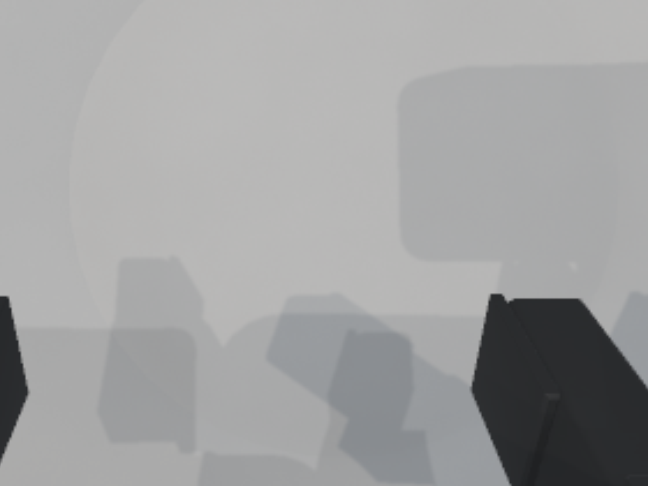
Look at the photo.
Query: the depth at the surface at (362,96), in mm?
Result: 159 millimetres
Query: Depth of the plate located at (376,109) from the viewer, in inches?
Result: 6.3 inches
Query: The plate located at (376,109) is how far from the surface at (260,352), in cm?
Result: 6.7 centimetres
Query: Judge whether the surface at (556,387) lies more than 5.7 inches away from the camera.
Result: No
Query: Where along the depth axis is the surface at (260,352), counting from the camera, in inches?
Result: 6.7 inches
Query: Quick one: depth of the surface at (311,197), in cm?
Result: 16.4 centimetres
